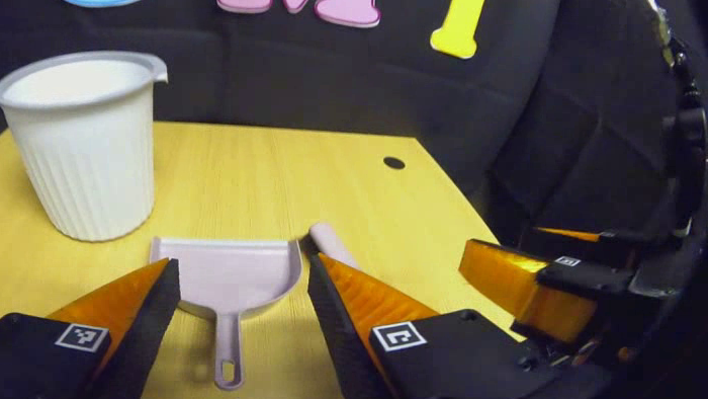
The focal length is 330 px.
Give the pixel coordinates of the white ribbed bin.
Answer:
[84,143]

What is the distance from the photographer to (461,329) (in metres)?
0.087

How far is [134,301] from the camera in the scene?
9.0cm

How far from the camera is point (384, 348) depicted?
79 millimetres

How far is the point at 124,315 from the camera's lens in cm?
7.9

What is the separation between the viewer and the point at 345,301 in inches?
4.53

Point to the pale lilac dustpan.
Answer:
[227, 280]

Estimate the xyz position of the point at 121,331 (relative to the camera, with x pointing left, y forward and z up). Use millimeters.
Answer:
(62, 70, -48)

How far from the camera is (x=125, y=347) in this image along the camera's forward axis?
0.066 m

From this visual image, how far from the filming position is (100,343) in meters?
0.056

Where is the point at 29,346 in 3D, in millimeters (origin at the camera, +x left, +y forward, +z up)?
(72, 42, -49)

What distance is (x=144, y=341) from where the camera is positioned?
0.083 meters
